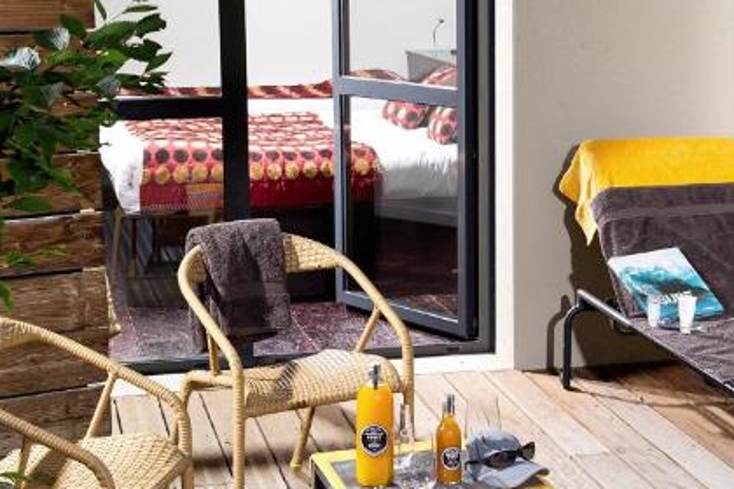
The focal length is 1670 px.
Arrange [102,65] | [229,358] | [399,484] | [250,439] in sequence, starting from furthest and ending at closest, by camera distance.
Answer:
[250,439] → [229,358] → [399,484] → [102,65]

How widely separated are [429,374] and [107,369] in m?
2.42

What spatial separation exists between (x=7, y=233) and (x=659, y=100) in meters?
2.78

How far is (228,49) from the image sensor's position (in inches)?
243

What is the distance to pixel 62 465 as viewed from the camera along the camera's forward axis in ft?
13.5

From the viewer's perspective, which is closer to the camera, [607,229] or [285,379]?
[285,379]

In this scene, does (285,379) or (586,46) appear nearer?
(285,379)

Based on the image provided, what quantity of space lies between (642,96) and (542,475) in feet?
9.24

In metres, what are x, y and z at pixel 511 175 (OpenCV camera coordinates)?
(0.55, -0.26, 6.35)

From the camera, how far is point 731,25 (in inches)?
252

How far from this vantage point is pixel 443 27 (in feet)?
21.5

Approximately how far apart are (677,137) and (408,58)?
112cm

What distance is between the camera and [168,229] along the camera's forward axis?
6565mm

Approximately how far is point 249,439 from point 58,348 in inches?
41.1

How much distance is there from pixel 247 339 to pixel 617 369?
1.83 meters

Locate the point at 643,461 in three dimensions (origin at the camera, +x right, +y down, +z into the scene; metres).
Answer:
(0.89, 0.70, 5.34)

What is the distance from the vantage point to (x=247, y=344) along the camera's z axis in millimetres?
6128

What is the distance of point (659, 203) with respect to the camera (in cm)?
598

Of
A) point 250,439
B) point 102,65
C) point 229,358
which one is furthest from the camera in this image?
point 250,439

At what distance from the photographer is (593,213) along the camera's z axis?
600cm

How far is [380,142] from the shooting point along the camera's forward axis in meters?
6.88

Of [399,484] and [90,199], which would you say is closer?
[399,484]

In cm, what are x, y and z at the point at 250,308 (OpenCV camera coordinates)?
(-36, 20, 521)
